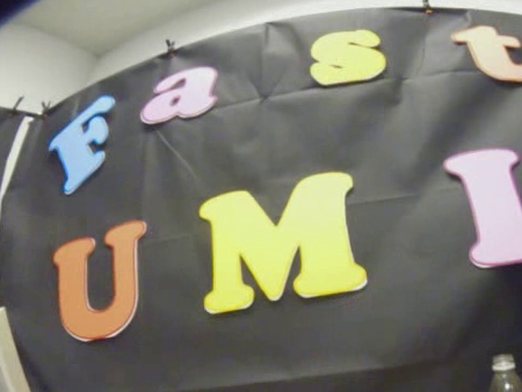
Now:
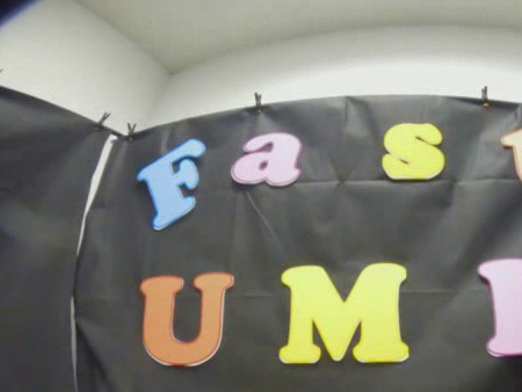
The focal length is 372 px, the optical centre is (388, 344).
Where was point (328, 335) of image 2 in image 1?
[261, 270]
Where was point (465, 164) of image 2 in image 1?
[412, 63]
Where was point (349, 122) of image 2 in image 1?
[271, 43]
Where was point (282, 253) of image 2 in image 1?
[199, 185]
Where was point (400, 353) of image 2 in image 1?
[355, 279]
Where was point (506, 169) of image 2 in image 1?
[462, 63]
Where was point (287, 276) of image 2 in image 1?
[205, 209]
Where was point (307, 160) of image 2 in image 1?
[224, 86]
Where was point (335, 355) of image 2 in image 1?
[272, 293]
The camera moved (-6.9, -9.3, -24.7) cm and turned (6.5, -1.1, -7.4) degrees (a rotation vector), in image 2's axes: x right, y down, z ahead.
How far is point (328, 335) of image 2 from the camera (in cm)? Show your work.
Same point in image 1: (261, 270)
Lens distortion: too large to triangulate
Estimated depth ~ 100.3 cm
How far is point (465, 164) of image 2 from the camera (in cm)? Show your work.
Same point in image 1: (412, 63)
Lens distortion: too large to triangulate
Estimated depth ~ 103.3 cm
